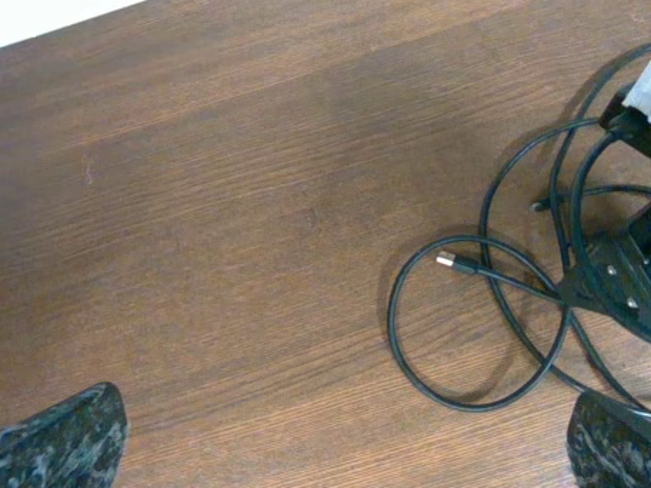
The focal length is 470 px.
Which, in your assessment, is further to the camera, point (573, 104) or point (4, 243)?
point (4, 243)

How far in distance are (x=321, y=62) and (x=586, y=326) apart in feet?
1.074

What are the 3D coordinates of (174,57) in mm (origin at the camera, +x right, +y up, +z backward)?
(-149, 185, -473)

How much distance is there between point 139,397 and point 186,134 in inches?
9.28

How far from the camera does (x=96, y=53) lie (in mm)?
490

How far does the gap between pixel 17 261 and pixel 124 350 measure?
13.9 centimetres

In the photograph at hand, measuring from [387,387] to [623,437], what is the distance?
0.285 meters

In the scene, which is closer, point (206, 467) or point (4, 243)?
point (206, 467)

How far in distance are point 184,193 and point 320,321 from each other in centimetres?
17.2

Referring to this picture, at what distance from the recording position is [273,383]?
365mm

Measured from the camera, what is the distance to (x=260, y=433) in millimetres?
356

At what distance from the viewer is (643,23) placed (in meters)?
0.401

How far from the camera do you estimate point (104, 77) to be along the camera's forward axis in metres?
0.480

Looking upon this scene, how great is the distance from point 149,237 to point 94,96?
168mm

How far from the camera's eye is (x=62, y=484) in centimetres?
7.8

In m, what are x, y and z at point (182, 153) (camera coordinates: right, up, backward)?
(-0.132, 0.084, -0.440)

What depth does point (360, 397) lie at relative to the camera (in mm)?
351

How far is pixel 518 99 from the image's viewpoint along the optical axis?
15.76 inches

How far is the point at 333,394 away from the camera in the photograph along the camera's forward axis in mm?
355

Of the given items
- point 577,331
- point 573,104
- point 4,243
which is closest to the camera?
point 577,331

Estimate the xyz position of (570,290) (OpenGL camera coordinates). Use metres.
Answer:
(0.164, -0.031, -0.299)

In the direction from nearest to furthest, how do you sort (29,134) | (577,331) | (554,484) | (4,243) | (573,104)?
(554,484)
(577,331)
(573,104)
(4,243)
(29,134)
